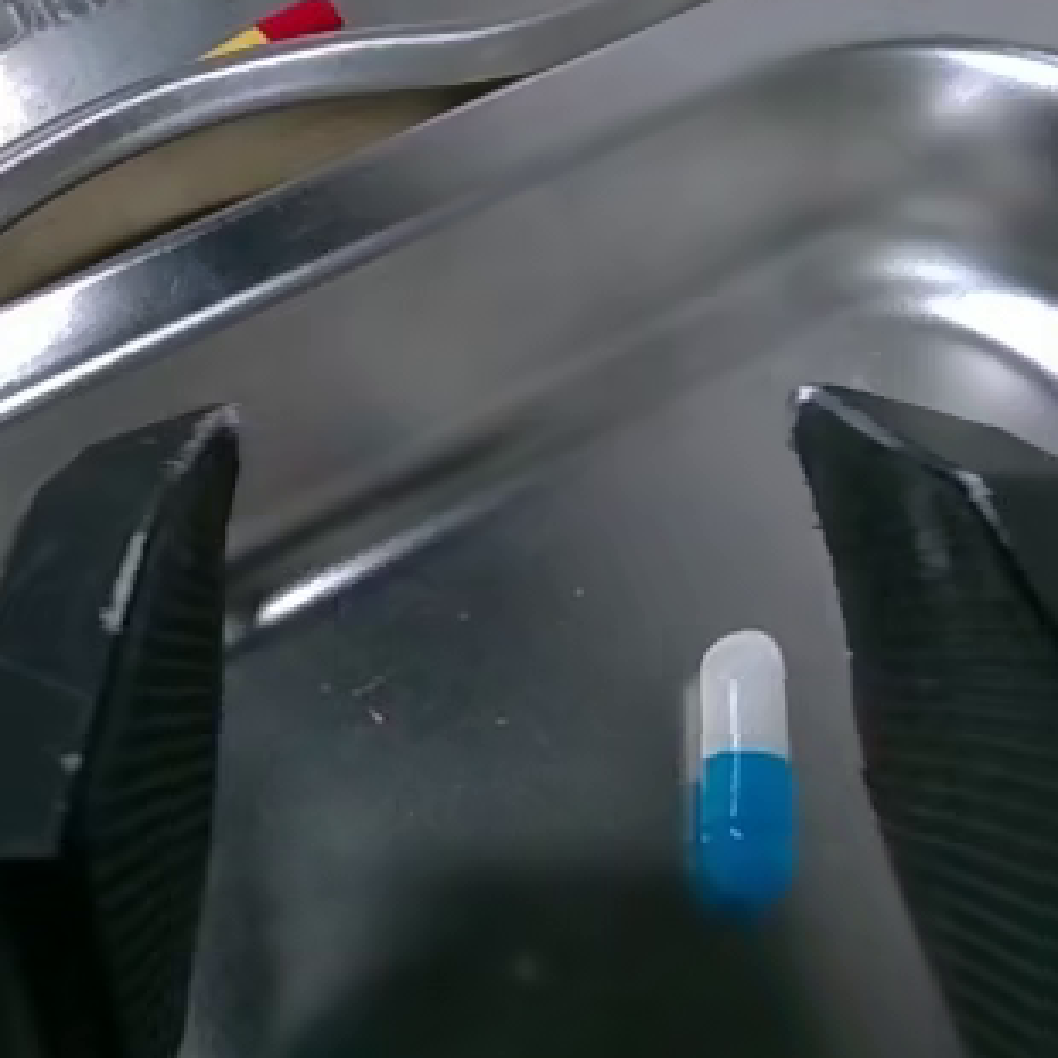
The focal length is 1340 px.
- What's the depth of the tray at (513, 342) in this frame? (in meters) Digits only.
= 0.132
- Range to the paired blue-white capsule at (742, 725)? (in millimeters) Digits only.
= 120
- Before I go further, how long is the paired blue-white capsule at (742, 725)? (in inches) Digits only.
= 1.0
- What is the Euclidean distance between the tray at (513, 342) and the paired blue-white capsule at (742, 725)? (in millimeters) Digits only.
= 42
